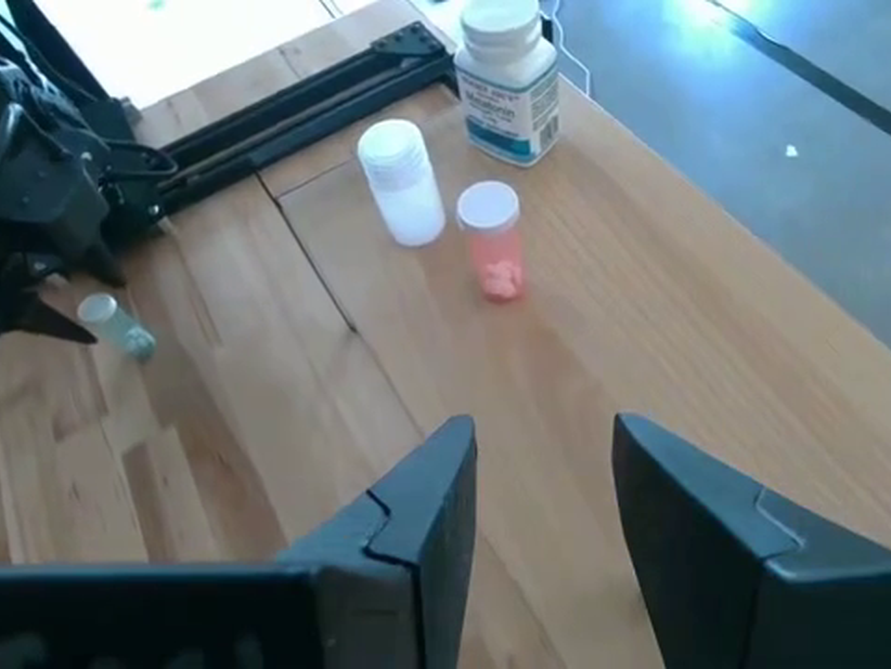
- If someone viewed this photo upside down, would the white cap at pixel (487, 205) look higher than the white bottle at pixel (507, 58) to them?
= yes
- To crop the white bottle at pixel (507, 58) out of the photo while keeping the white cap at pixel (487, 205), which edge should you trim from: bottom or top?
= top
